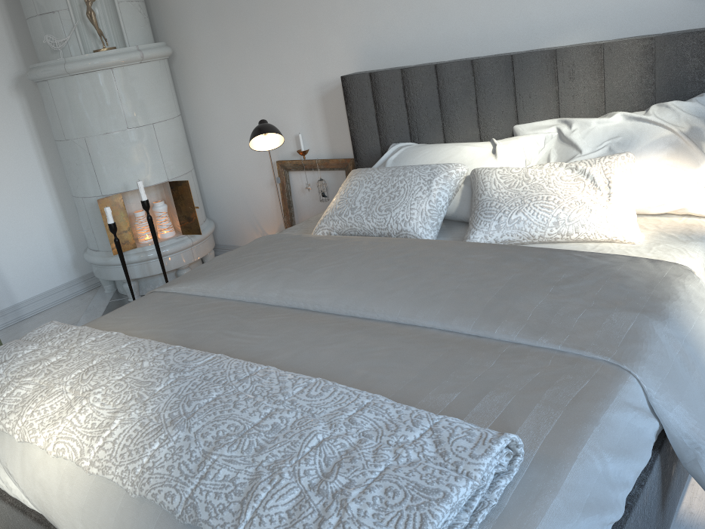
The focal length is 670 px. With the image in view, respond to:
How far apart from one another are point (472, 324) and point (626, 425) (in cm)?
40

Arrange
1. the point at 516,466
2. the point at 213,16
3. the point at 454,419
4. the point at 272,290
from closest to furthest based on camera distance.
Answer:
the point at 516,466
the point at 454,419
the point at 272,290
the point at 213,16

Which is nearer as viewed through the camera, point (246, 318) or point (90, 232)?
point (246, 318)

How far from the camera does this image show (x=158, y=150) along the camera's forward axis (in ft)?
11.8

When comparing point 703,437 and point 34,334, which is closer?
point 703,437

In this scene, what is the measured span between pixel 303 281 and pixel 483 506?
100 cm

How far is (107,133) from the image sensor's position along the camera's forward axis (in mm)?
3463

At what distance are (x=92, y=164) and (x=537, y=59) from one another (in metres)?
2.31

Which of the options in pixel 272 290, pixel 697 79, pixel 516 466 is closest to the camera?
pixel 516 466

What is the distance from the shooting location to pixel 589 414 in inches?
47.7

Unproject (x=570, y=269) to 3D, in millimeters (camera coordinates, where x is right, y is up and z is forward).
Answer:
(554, -12, 1714)

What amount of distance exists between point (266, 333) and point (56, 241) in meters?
2.81

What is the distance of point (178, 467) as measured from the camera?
3.81 ft

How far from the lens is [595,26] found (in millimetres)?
2503

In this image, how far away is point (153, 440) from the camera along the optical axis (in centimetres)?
124

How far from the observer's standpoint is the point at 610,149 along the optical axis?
2.25 meters

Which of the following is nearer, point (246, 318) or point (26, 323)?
point (246, 318)

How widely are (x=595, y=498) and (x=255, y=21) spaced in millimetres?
3009

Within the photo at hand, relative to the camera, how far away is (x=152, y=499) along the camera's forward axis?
3.75 ft

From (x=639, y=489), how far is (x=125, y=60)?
306cm

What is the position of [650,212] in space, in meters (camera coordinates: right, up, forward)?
(0.94, 0.16, 2.13)

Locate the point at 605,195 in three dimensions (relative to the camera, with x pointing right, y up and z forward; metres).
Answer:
(0.76, 0.20, 2.01)

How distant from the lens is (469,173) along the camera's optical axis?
94.2 inches
